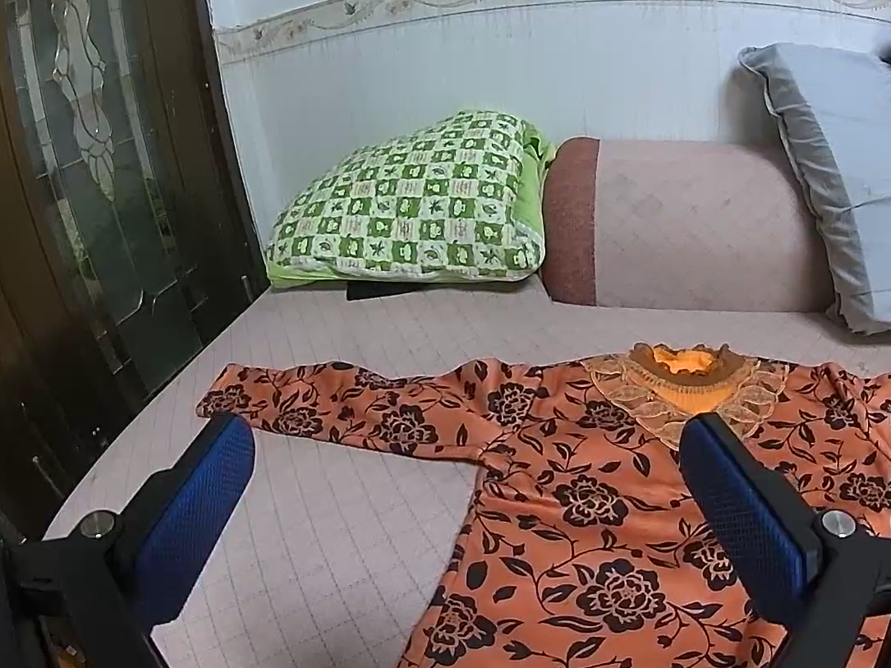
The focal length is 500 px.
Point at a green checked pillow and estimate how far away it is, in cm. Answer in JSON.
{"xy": [416, 216], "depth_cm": 83.1}
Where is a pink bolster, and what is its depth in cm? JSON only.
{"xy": [687, 230], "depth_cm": 76.4}
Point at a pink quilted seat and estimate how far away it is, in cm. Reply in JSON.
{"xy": [319, 536], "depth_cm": 44.0}
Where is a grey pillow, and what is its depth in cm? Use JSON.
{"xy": [868, 192], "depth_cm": 57.3}
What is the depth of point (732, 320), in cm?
71.7
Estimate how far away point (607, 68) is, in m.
0.962
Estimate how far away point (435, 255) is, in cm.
81.5
